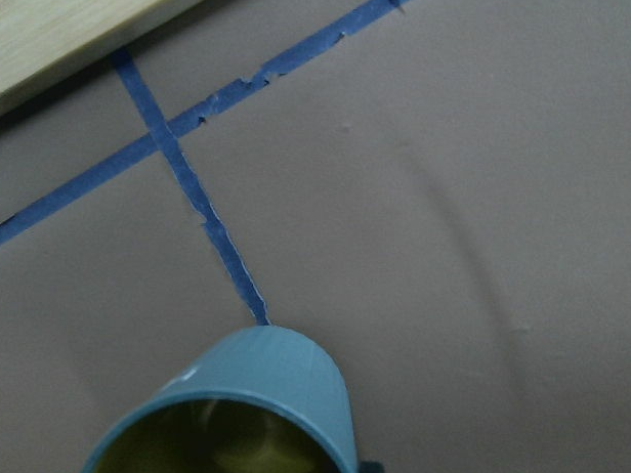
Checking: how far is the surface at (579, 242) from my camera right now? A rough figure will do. 22 cm.
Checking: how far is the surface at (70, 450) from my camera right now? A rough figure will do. 25 cm.
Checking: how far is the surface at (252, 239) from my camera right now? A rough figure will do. 23 cm.
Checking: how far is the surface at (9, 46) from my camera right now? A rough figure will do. 22 cm.
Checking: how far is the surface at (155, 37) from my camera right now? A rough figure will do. 23 cm.
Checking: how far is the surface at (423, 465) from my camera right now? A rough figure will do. 23 cm.
